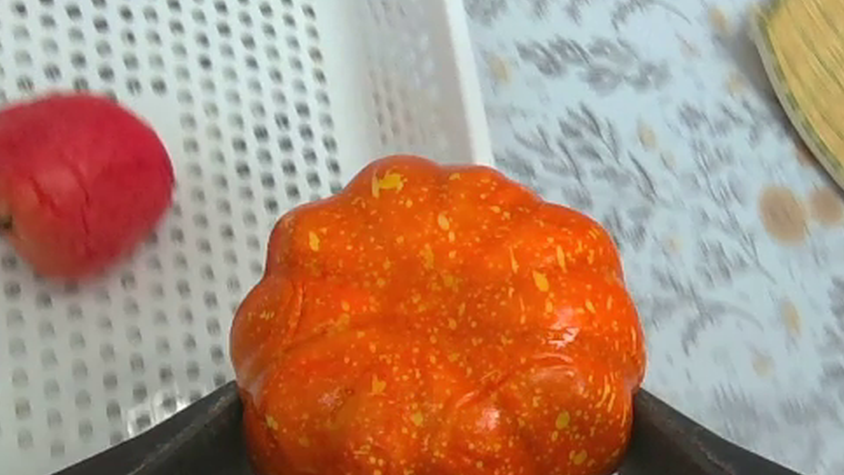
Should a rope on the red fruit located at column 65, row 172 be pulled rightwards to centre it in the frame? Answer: yes
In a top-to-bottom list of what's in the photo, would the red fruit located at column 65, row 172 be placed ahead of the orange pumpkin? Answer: yes
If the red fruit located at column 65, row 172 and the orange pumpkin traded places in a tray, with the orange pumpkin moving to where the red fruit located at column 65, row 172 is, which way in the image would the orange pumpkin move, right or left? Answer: left
